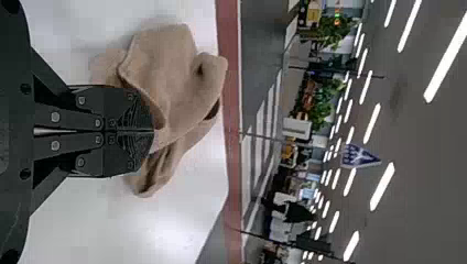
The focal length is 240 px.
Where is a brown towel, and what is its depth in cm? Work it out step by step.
Pixel: (177, 76)
Edge pixels: (144, 30), (187, 149)
Span in pixels = √((187 − 144)² + (149 − 30)²) = 127 px
Real span ≈ 22.1 cm
Depth = focal length × real span ÷ span in pixels = 240 × 22.1 ÷ 127 = 41.8 cm
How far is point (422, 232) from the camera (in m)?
3.164
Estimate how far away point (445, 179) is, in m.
2.881
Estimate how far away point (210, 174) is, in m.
0.736
